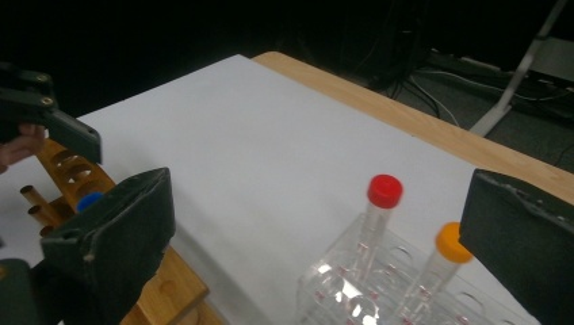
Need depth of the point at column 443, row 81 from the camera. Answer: 179.9 centimetres
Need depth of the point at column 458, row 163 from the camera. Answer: 37.7 centimetres
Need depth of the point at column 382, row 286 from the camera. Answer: 19.4 centimetres
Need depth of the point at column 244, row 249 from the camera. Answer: 29.3 centimetres
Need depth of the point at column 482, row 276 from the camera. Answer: 26.8 centimetres
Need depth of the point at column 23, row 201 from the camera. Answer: 34.2 centimetres
